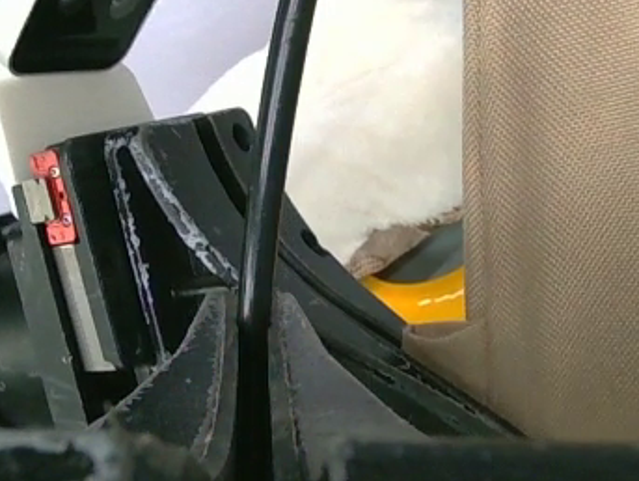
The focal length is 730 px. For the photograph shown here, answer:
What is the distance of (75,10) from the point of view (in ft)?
0.52

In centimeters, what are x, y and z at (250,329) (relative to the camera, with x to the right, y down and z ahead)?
(-1.1, 1.4, 11.8)

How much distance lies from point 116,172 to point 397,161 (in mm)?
282

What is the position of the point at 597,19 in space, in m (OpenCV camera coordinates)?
(0.049, -0.039, 0.132)

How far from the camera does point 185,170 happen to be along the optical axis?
16.0 centimetres

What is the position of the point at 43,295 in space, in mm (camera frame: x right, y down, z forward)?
(-60, 12, 154)

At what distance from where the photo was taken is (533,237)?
0.15 metres

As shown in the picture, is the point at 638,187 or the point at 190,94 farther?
the point at 190,94

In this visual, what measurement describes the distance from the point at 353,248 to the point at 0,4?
0.31 metres

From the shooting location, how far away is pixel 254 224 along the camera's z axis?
0.367 ft

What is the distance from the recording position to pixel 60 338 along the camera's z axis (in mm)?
155

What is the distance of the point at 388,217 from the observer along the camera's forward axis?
1.414 ft

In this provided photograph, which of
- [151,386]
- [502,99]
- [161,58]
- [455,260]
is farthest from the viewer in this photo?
[161,58]

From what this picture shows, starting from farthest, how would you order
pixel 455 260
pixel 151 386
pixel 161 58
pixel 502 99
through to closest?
1. pixel 161 58
2. pixel 455 260
3. pixel 502 99
4. pixel 151 386

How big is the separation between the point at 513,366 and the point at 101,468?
13.6cm

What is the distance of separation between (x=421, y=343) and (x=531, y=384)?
0.079 feet

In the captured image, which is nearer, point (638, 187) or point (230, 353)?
point (230, 353)

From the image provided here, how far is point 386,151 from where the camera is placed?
425mm

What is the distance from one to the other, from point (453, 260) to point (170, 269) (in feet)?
1.09

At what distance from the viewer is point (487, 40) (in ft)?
0.46

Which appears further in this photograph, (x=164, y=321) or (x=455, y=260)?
(x=455, y=260)

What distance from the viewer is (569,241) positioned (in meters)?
0.15
